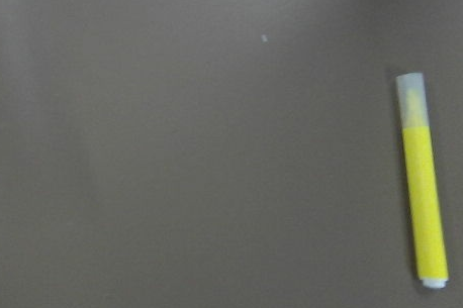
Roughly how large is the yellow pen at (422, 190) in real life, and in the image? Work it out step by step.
True size ≈ 13.7 cm
Opposite edges: (408, 74), (434, 288)
Apparent size = √((434 − 408)² + (288 − 74)²) = 216 px
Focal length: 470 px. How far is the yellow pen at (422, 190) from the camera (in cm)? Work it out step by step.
Distance = focal length × true size / apparent size = 470 × 13.7 / 216 = 29.8 cm
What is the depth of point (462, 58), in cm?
31.6
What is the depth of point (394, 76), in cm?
31.3
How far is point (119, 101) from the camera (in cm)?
30.7
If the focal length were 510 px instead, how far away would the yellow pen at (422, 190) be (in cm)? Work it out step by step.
Distance = focal length × true size / apparent size = 510 × 13.7 / 216 = 32.3 cm
